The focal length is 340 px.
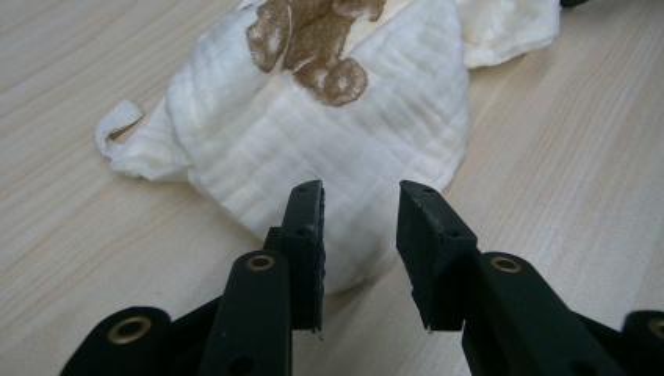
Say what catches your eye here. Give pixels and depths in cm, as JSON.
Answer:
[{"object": "cloth", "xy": [337, 141], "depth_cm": 13.0}]

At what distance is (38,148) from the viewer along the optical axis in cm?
14.6

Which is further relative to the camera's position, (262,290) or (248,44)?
(248,44)

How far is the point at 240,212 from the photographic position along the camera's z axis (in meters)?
0.125

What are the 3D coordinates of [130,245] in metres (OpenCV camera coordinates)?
(-0.076, 0.022, 0.128)

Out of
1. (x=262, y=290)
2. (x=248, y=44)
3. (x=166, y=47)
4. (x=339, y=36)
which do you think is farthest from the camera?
(x=166, y=47)

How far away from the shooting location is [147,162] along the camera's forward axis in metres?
0.138

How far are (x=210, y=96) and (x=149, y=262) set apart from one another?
0.065 meters

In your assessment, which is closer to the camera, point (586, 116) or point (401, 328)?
point (401, 328)

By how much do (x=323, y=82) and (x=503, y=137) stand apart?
8.3cm

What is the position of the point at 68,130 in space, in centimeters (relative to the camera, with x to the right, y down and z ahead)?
(-11.7, -2.5, 14.9)

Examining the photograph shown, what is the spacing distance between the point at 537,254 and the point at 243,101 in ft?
0.401

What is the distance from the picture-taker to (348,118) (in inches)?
5.18

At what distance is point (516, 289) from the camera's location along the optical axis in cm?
6.2

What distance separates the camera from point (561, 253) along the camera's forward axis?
128 mm

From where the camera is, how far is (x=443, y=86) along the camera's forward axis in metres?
0.140

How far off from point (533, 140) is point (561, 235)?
4.4 centimetres

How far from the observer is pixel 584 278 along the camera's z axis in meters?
0.124
